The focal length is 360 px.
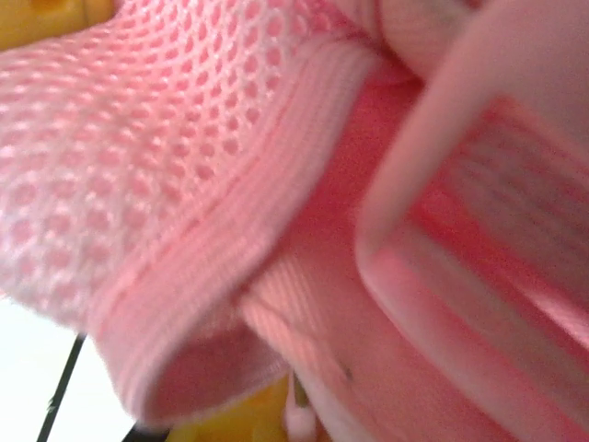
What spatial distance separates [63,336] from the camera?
0.145 m

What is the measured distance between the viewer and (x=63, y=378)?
0.138 metres

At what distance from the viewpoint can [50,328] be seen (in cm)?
14.6

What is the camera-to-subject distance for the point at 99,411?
132 millimetres

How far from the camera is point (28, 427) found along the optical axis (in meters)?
0.132
